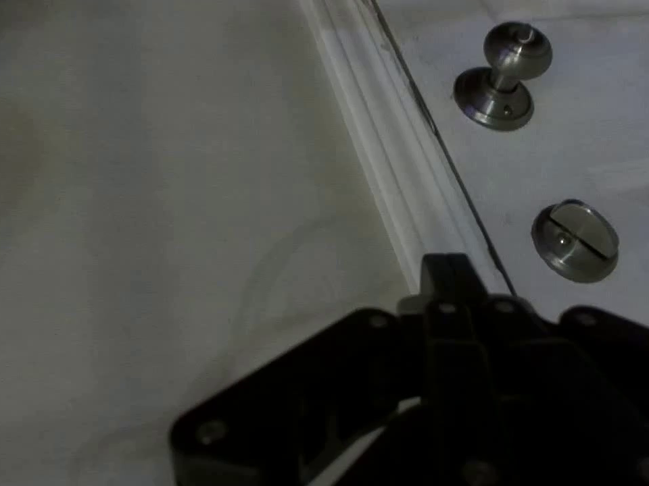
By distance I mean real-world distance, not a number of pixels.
Next, the distance between the spot at pixel (428, 73) and the spot at pixel (487, 21). 101 millimeters.
Which sits in front relative to the camera, the round knob located at (518, 51) or the spot at pixel (428, 73)? The round knob located at (518, 51).
Is the spot at pixel (487, 21) nearer to the camera than the silver deadbolt located at (575, 240), or the other way round? The silver deadbolt located at (575, 240).
Kindly provide the distance between the spot at pixel (11, 308) and the spot at pixel (418, 36). 363 millimeters.
the depth at the spot at pixel (202, 42)? 383 millimeters.
how far is it the silver deadbolt located at (575, 240) to the round knob located at (518, 51) 142 millimeters.
Between the spot at pixel (613, 206) and the spot at pixel (11, 308), which is further from where the shot was taken? The spot at pixel (613, 206).
How far does the spot at pixel (418, 36) lie from the point of view of this shot? 430 millimeters.
